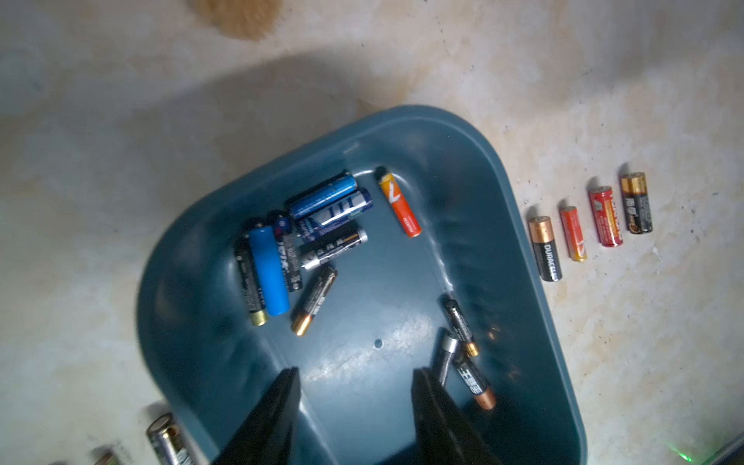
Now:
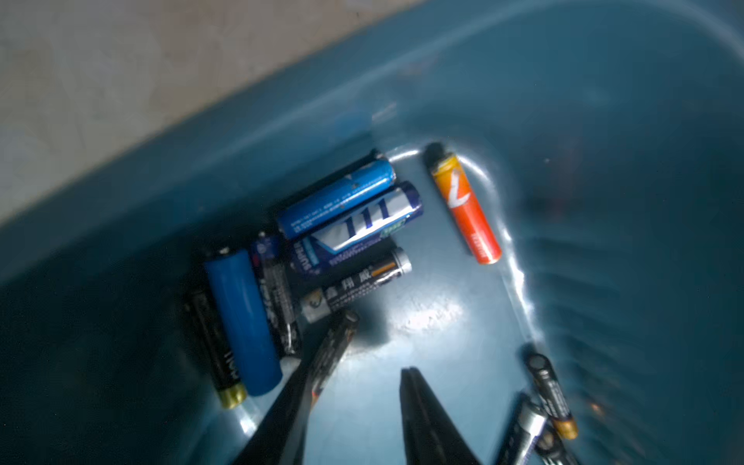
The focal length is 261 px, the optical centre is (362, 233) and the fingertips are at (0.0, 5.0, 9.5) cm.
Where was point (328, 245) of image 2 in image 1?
[319, 222]
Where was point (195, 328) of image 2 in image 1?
[243, 270]
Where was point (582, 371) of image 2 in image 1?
[479, 308]
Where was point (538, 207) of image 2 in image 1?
[439, 204]
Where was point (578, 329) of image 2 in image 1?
[469, 278]
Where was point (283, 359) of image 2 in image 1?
[291, 293]
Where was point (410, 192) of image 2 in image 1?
[365, 193]
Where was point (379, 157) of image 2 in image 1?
[347, 174]
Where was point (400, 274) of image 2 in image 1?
[361, 242]
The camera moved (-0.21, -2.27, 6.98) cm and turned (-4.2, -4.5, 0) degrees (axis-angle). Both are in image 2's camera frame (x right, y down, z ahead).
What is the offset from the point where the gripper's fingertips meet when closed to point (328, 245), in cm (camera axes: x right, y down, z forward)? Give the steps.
Same point in image 1: (319, 222)
Lens distortion: small
Corrected for the turn = (319, 222) rotated by (4.2, 4.5, 0) degrees = (340, 203)
Parallax in y = 203 - 245 = -42 px
Pixels from centre = 203 - 233 = -30 px
Depth = (focal length * move down - pixels from centre * move ahead) / parallax = (261 * (-2.27) - (-30) * 6.98) / (-42) = (-592.47 - (-209.4)) / (-42) = -383.07 / (-42) = 9.1 cm
Right of the camera = (x - centre x) * depth / focal length = (328 - 362) * 9.1 / 261 = -1.2 cm
Down from the camera = (y - centre y) * depth / focal length = (245 - 233) * 9.1 / 261 = 0.4 cm
From the fingertips = (right, down, depth) - fingertips = (-1.2, 0.4, 9.1) - (0.0, 5.0, 9.5) = (-1.2, -4.6, -0.4) cm
Between the fingers? no
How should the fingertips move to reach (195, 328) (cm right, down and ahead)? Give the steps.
Same point in image 1: (243, 270)
Lens distortion: small
Corrected for the turn = (243, 270) rotated by (4.2, 4.5, 0) degrees = (268, 250)
Parallax in y = 250 - 328 = -78 px
Pixels from centre = 250 - 233 = 17 px
Depth = (focal length * move down - pixels from centre * move ahead) / parallax = (261 * (-2.27) - 17 * 6.98) / (-78) = (-592.47 - 118.66) / (-78) = -711.13 / (-78) = 9.1 cm
Right of the camera ~ -5.8 cm
Down from the camera ~ 3.1 cm
From the fingertips = (right, down, depth) - fingertips = (-5.8, 3.1, 9.1) - (0.0, 5.0, 9.5) = (-5.8, -1.9, -0.4) cm
Between the fingers? no
